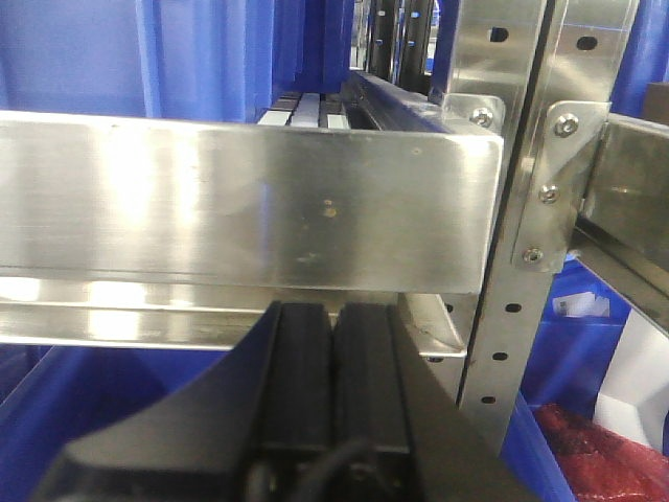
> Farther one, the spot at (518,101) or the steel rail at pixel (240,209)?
the spot at (518,101)
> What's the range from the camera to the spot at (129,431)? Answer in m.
0.063 m
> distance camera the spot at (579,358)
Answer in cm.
85.4 cm
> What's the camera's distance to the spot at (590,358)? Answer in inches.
33.1 in
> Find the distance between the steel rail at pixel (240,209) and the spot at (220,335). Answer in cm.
5.8 cm
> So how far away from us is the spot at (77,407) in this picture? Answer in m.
0.594 m
